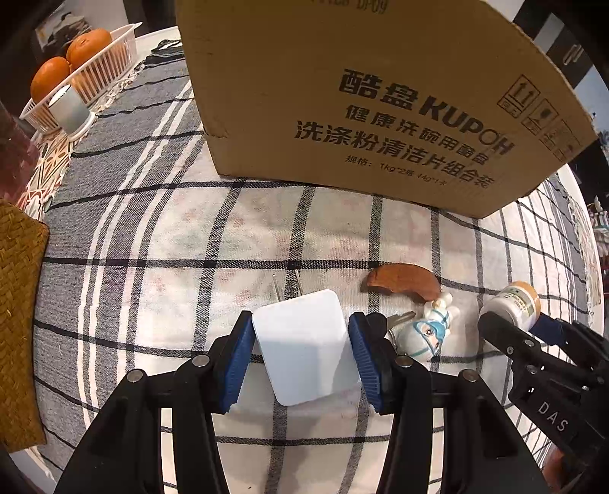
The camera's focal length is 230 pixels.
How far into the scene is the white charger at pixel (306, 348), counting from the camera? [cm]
10.7 cm
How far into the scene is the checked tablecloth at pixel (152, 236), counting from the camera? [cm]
13.9 cm
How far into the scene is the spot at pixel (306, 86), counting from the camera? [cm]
7.8 cm
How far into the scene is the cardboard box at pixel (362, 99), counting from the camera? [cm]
8.2 cm
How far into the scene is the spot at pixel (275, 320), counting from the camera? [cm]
10.8 cm
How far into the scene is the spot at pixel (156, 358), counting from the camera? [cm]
11.8 cm
